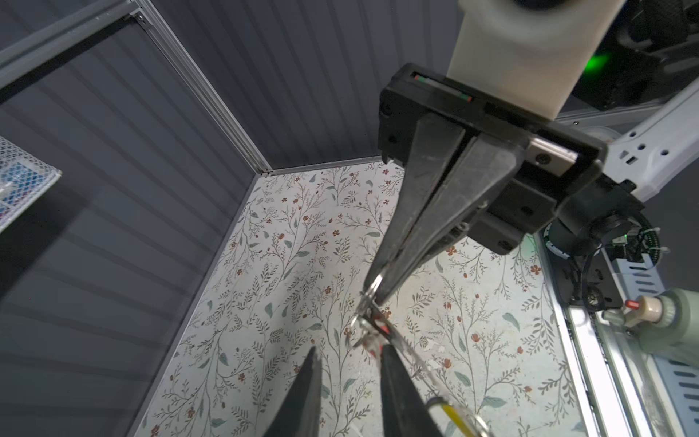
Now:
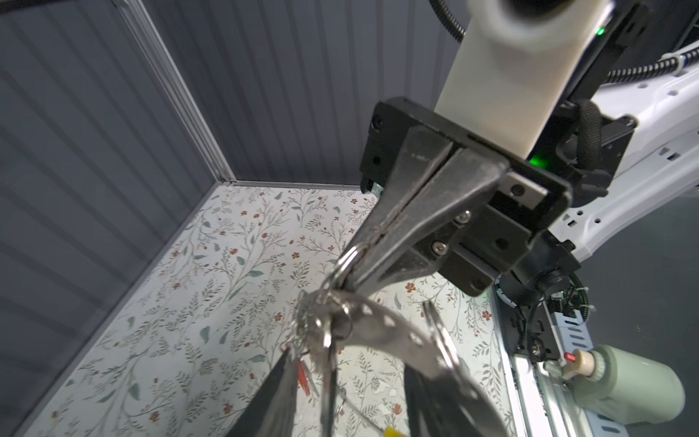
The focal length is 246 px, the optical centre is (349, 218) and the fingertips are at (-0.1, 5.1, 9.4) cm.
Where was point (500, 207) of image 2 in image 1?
[525, 176]
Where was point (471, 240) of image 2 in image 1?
[497, 209]
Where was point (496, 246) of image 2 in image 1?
[522, 213]
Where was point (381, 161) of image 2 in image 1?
[397, 139]
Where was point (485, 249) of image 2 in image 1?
[512, 215]
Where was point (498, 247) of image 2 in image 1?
[524, 213]
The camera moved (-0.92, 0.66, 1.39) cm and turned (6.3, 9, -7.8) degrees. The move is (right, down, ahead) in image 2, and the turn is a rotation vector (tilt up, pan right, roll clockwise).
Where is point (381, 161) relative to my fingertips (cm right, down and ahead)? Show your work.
Match in image 1: (397, 139)
Lens distortion: small
With the camera's turn undone = (397, 139) rotated by (-6.3, -9, 7.8) degrees = (365, 173)
Shift in x = 365 − 381 = -16 px
Pixels from centre = 365 − 349 = 16 px
Depth = (focal length × move right − pixels from centre × move ahead) ÷ shift = (246 × (-0.92) − 16 × 1.39) ÷ (-16) = (-226.32 − 22.24) ÷ (-16) = -248.56 ÷ (-16) = 15.5 cm
Right of the camera ≈ 2.0 cm
Down from the camera ≈ -3.4 cm
From the fingertips = (right, down, depth) − fingertips = (2.0, -3.4, 15.5) − (-0.1, 5.1, 9.4) = (2.1, -8.5, 6.1) cm
Would closing now pinch that exact spot? no
